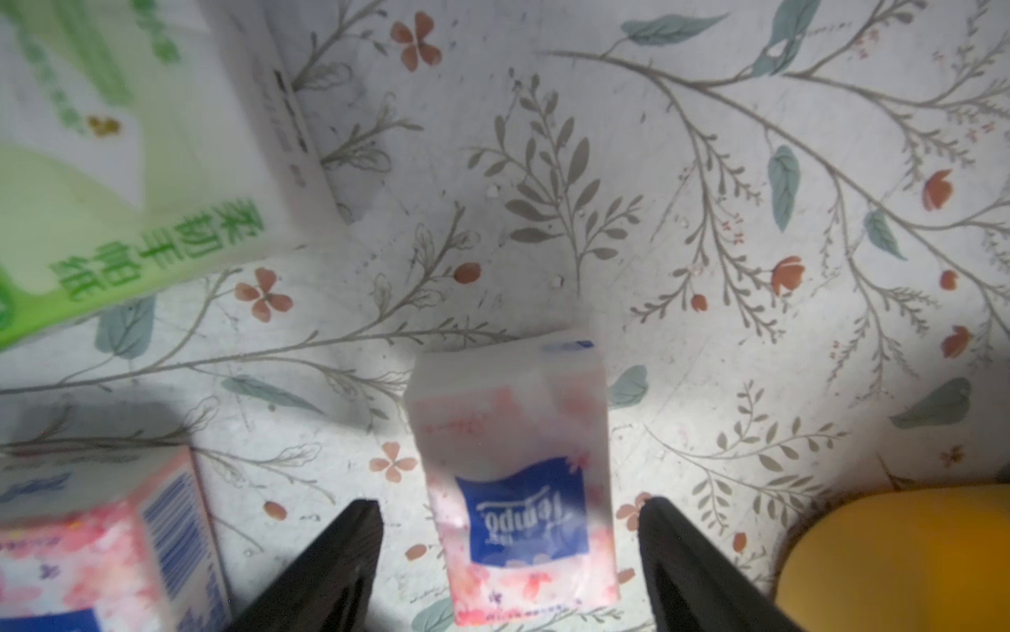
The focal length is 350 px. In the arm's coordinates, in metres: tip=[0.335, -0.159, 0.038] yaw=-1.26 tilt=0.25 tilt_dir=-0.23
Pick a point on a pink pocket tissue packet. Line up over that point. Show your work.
Pink pocket tissue packet: at (513, 475)
Going straight down, the gripper lands at: (504, 516)
Gap right in the image ≈ 0.002 m
Gap up in the image ≈ 0.016 m
Image right, in the arm's axes = (cos(yaw), sin(yaw)) = (cos(-1.26), sin(-1.26)) = (0.306, -0.952)
Image up, in the arm's axes = (-sin(yaw), cos(yaw)) = (0.952, 0.306)
Move = gap right × image right + gap up × image up = 0.002 × (0.306, -0.952) + 0.016 × (0.952, 0.306) = (0.016, 0.003) m
Target = tip + move = (0.335, -0.159) + (0.016, 0.003) = (0.351, -0.156) m
Length of the move = √(0.016² + 0.003²) = 0.016 m
Already lined up (within 0.02 m)? 0.016 < 0.02, so yes
